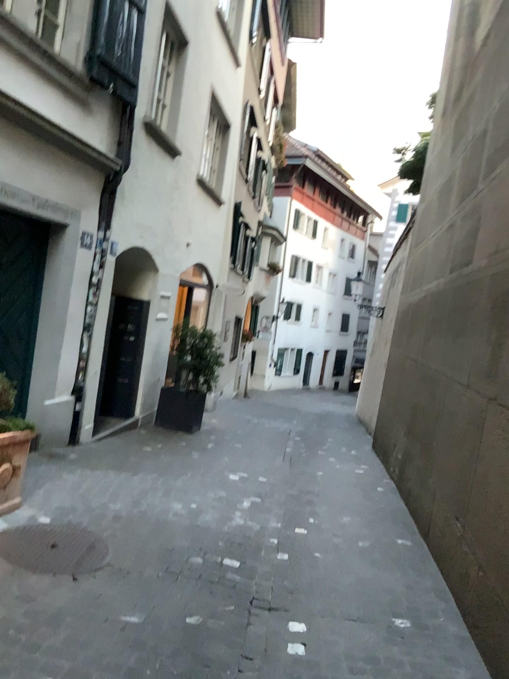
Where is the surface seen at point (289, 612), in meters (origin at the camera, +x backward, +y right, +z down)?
(-3.10, 0.19, 1.53)

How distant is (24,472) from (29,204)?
224cm

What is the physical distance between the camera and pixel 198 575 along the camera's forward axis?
338 centimetres

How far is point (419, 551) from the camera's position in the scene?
434 centimetres

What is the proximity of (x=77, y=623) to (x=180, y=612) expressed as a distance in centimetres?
53

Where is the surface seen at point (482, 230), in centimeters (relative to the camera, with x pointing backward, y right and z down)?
(-457, 184, -81)

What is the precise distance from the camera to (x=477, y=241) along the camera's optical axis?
185 inches

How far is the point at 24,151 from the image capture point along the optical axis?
4.66 metres

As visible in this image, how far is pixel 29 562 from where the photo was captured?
3.14m

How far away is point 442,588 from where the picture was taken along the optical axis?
3695 millimetres

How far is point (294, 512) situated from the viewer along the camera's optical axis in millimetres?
4969

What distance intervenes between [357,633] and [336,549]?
48.6 inches

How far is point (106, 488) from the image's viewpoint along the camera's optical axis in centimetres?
472

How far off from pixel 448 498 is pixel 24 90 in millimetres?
4375

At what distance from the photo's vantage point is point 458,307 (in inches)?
193

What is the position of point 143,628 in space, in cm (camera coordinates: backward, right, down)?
(-267, -52, 139)
